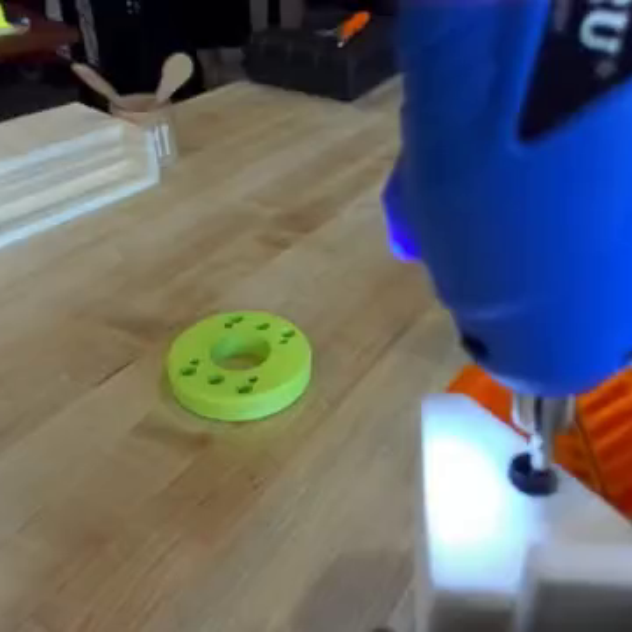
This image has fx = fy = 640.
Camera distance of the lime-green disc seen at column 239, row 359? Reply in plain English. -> The z-distance from the camera to the lime-green disc seen at column 239, row 359 is 42.6cm.
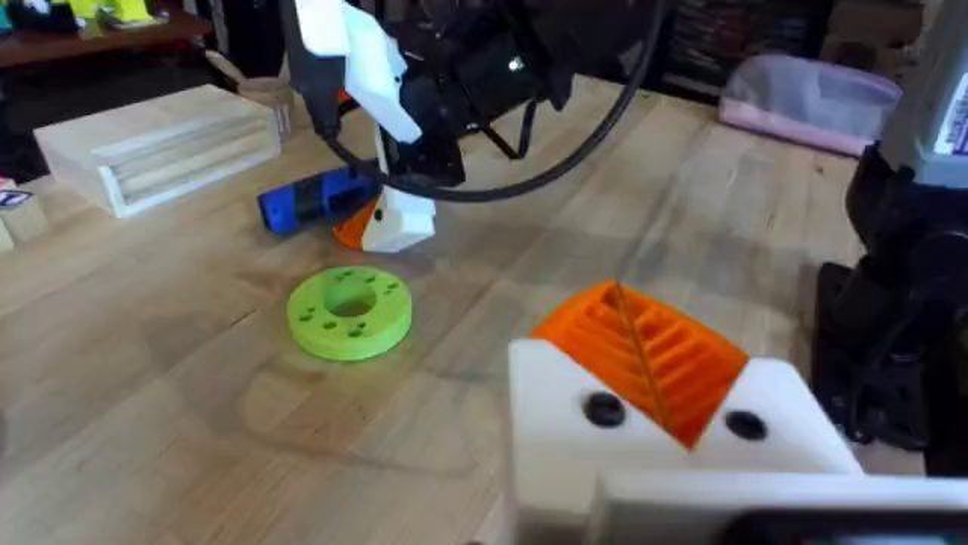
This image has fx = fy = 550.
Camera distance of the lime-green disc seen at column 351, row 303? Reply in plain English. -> The z-distance from the camera to the lime-green disc seen at column 351, row 303 is 42.5cm.
